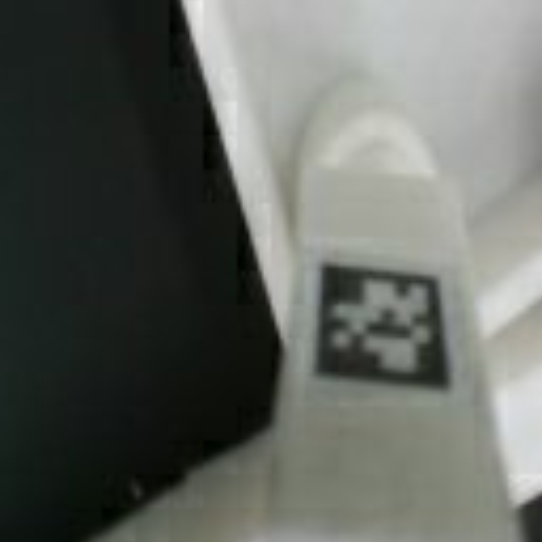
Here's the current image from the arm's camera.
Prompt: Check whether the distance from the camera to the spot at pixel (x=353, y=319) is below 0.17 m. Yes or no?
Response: yes

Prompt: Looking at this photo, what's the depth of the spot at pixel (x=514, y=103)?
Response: 17.3 cm

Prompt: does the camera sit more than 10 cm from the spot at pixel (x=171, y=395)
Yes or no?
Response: yes

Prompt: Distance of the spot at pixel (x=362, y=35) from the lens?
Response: 16.9 cm

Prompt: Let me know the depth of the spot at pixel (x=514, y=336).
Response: 16.2 cm

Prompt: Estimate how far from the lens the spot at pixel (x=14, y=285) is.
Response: 18.2 cm

